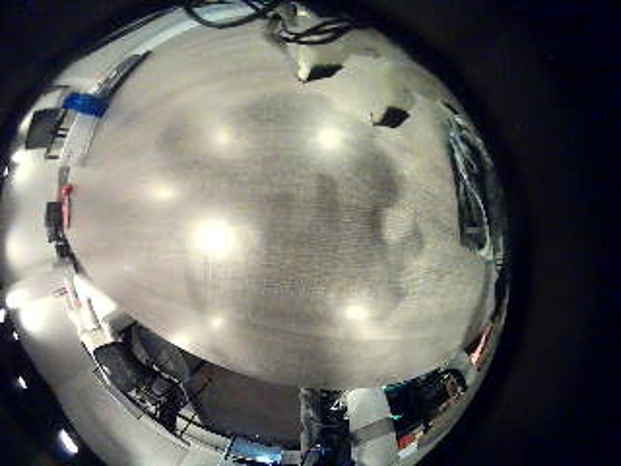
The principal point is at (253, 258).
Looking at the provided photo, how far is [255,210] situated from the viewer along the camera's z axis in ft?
0.421

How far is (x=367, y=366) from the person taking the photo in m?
0.124

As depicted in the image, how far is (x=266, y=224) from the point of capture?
0.128m

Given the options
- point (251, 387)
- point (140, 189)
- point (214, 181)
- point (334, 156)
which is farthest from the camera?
point (251, 387)

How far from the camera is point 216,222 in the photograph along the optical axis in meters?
0.140

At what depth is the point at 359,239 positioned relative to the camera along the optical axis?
10.9 centimetres

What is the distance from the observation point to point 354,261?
11.3 cm

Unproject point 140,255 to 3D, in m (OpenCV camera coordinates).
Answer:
(-0.165, -0.005, 0.182)

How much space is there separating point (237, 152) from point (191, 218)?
3.29 inches

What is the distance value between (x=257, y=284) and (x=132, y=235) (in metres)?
0.200

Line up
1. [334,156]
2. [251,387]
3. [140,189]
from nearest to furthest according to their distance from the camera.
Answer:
[334,156] < [140,189] < [251,387]

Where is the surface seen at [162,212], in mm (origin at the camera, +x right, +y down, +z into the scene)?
(-112, -57, 157)

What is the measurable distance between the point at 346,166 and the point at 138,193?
0.837ft

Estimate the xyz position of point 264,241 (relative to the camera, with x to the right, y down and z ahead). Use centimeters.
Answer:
(1.1, -1.5, 13.2)

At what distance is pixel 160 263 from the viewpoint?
0.565 ft

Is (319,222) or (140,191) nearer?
(319,222)

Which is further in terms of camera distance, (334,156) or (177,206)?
(177,206)

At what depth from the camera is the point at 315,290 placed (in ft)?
0.418

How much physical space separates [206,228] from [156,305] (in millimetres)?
153

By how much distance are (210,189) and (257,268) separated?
0.305 ft

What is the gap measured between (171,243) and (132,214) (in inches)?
3.79

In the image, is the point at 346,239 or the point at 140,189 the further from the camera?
the point at 140,189

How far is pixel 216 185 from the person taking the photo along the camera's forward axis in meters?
0.133
